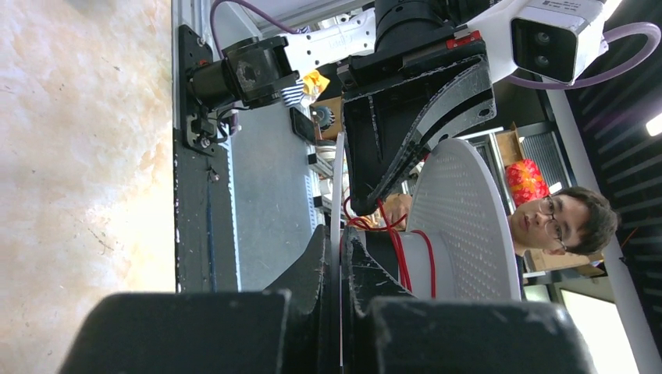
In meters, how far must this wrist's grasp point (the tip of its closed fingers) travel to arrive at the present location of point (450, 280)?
0.071

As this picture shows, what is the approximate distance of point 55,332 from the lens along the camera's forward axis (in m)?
0.263

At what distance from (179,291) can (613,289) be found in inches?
168.21

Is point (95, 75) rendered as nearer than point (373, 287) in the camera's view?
No

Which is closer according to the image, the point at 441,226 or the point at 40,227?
the point at 441,226

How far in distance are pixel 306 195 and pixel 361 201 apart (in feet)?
2.186

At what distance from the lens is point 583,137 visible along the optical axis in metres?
3.717

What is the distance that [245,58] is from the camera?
0.438m

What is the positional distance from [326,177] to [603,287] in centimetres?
385.1

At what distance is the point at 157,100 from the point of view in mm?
430

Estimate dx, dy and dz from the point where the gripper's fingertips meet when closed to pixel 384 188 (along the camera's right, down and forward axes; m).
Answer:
(0.032, -0.019, 0.075)

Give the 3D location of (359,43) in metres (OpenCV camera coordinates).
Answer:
(0.036, -0.224, 0.523)

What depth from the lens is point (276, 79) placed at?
457mm

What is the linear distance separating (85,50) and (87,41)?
0.011 meters

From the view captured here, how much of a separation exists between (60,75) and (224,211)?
0.854 ft

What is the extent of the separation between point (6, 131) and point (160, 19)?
285mm

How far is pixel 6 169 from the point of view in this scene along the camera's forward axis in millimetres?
255

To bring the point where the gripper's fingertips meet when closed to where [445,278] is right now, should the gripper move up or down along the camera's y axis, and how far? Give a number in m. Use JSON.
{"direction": "down", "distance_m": 0.029}

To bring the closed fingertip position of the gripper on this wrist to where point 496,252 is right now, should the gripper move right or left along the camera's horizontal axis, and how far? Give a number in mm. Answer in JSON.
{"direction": "right", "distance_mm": 64}

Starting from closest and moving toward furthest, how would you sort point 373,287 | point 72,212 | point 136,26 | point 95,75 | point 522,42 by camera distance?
point 373,287 → point 522,42 → point 72,212 → point 95,75 → point 136,26

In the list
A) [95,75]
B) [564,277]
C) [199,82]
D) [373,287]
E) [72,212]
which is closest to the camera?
[373,287]

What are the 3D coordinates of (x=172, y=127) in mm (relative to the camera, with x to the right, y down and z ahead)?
(-218, -79, 445)

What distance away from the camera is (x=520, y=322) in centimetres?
3.2

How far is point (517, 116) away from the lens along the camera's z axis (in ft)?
12.986

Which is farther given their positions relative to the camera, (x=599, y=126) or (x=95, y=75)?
(x=599, y=126)

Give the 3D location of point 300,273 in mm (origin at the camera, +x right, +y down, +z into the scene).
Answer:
(-9, 23, 90)

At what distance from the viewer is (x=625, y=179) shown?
3.232 m
